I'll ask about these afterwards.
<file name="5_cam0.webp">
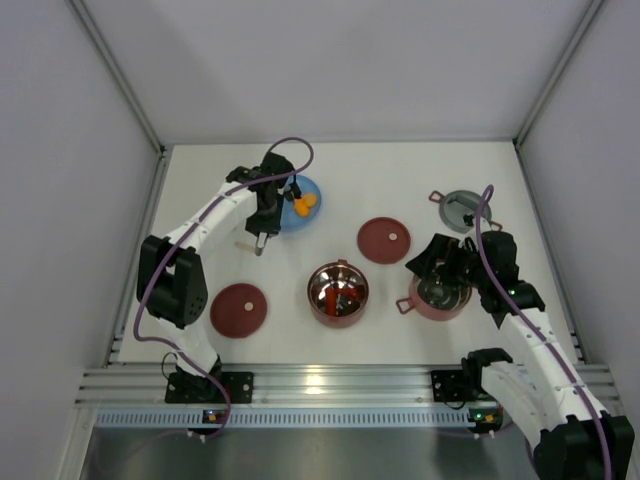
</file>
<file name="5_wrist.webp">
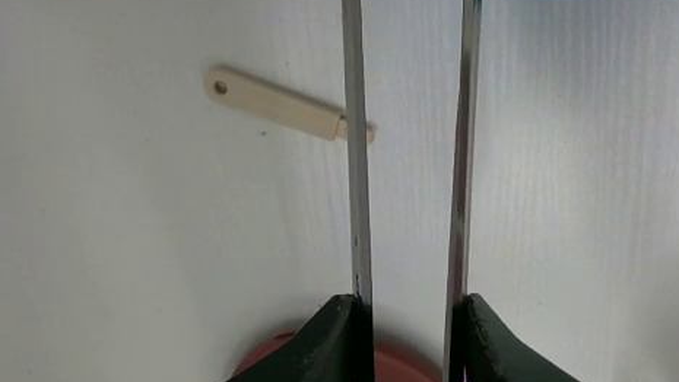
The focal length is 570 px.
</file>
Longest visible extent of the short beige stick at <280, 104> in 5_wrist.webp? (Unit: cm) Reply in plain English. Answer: around 6.2 cm
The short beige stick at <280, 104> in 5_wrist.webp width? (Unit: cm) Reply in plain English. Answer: Roughly 1.6 cm.
